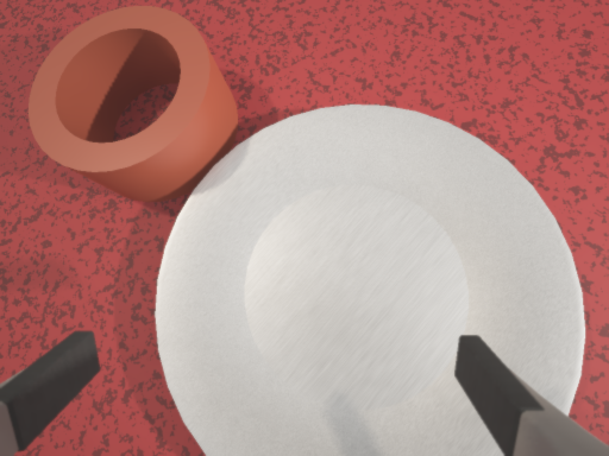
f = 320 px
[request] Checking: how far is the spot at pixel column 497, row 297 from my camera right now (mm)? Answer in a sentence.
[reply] The camera's distance to the spot at pixel column 497, row 297 comes out to 164 mm.
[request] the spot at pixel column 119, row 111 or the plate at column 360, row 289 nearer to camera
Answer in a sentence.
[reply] Of the spot at pixel column 119, row 111 and the plate at column 360, row 289, the camera is closer to the plate at column 360, row 289.
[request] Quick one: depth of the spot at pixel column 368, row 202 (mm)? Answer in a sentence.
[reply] The spot at pixel column 368, row 202 lies at roughly 190 mm from the camera.
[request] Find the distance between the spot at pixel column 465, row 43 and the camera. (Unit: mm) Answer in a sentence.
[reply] Along the camera's viewing axis, the spot at pixel column 465, row 43 is 214 mm out.
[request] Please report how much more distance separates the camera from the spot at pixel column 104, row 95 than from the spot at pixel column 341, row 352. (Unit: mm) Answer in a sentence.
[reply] Depth-wise, the spot at pixel column 104, row 95 exceeds the spot at pixel column 341, row 352 by 46 mm.
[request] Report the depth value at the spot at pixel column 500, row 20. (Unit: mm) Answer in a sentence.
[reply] The camera is separated from the spot at pixel column 500, row 20 by 215 mm.
